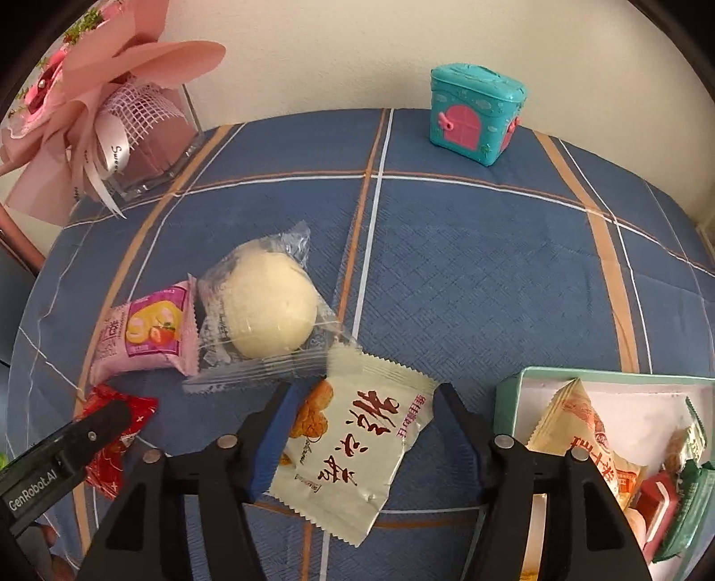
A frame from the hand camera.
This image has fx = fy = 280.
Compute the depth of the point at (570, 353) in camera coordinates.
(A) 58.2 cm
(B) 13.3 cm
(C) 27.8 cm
B
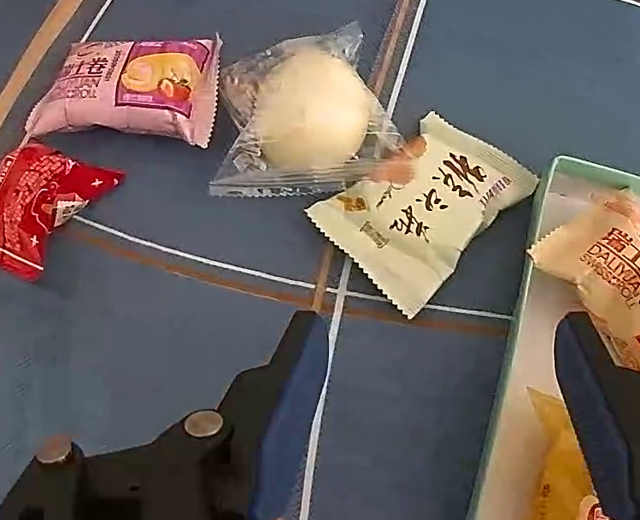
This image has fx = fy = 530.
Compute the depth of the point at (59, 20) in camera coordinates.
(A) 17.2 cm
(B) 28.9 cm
B
